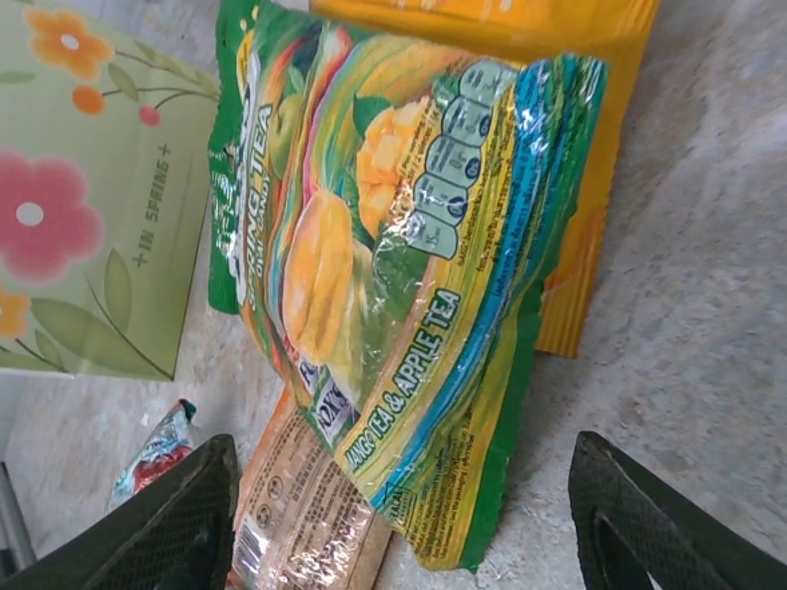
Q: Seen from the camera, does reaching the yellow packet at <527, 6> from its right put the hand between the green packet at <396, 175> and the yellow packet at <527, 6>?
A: no
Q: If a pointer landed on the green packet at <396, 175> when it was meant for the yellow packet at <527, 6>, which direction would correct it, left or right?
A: right
